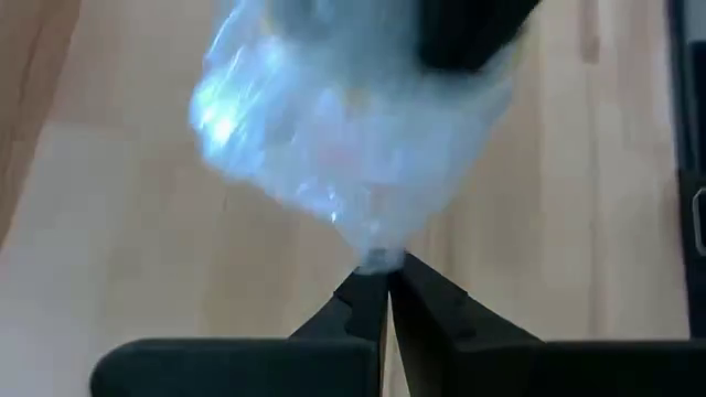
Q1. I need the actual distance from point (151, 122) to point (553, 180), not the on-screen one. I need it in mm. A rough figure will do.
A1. about 246 mm

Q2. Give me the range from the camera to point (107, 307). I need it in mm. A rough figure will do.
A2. about 172 mm

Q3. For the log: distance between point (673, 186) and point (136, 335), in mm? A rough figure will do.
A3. about 347 mm

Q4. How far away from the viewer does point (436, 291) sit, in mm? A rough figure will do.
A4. about 76 mm

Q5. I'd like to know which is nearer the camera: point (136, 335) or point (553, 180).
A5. point (136, 335)

